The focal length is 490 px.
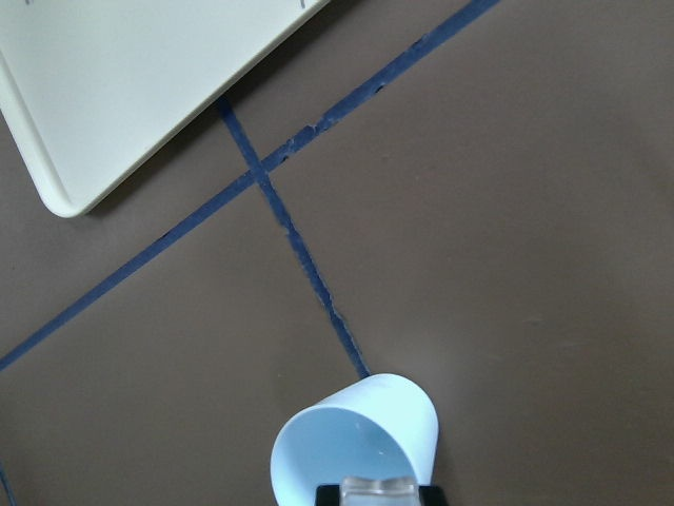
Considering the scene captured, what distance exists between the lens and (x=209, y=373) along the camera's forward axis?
35.8 cm

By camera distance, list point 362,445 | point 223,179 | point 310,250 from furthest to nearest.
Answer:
point 223,179 > point 310,250 > point 362,445

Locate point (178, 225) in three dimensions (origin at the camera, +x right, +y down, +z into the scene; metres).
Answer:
(-0.117, -0.019, 0.357)

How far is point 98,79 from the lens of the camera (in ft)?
1.23

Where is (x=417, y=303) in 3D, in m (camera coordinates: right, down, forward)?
(0.047, 0.031, 0.292)

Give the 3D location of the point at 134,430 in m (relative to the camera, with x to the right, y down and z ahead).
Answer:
(-0.165, 0.145, 0.393)

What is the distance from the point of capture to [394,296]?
29.7cm

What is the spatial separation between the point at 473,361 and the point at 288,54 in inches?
8.71

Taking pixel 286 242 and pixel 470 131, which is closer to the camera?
pixel 470 131

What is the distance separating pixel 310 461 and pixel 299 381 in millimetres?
72

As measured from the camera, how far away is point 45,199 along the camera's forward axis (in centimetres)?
39.4

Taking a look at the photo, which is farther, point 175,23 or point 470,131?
point 175,23

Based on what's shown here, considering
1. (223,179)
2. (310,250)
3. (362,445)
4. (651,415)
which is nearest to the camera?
(651,415)

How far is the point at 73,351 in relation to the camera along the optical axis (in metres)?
0.41

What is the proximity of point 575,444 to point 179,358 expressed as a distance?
271 millimetres

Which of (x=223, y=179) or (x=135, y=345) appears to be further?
(x=135, y=345)

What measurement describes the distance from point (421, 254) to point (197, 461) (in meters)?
0.24

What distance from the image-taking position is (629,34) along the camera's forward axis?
0.783ft

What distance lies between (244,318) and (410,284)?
122mm

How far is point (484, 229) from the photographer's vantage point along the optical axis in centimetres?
27.3

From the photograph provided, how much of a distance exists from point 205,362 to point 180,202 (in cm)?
11.8

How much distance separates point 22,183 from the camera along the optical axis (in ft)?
1.38

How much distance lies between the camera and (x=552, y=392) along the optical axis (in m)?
0.27
